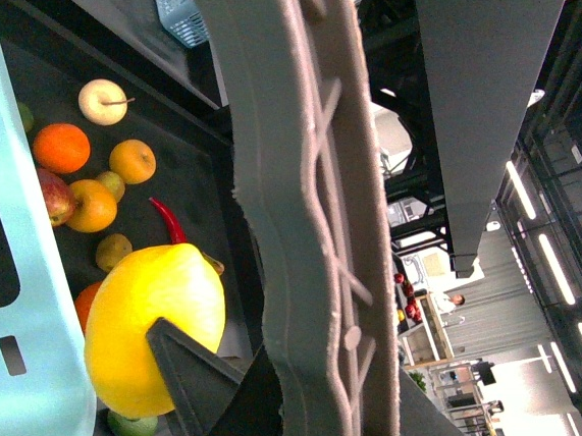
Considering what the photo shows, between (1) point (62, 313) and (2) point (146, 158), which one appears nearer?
(1) point (62, 313)

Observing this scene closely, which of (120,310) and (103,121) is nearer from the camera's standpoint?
(120,310)

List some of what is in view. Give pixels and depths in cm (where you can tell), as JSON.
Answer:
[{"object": "red chili", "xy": [167, 219], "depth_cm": 80.1}, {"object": "lemon", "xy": [133, 314], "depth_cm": 14.2}, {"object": "handle", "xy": [307, 236]}]

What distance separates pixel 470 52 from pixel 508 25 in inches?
1.41

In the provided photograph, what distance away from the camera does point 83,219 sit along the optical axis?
1.890 ft

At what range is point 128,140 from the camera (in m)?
0.722

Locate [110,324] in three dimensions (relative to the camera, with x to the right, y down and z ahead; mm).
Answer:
(-64, 38, 141)

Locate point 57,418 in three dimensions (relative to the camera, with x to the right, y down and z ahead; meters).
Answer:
(-0.124, 0.106, 0.206)

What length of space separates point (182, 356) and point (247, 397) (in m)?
0.068

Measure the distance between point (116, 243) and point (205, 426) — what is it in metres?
0.575

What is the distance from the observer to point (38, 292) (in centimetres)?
20.3

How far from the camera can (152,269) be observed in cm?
15.5

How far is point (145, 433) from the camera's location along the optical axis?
541 millimetres

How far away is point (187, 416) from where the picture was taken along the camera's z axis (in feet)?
0.370

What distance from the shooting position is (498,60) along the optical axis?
352mm

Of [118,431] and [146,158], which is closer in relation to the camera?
[118,431]

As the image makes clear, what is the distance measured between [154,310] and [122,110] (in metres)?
0.661

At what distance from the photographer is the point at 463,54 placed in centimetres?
34.5
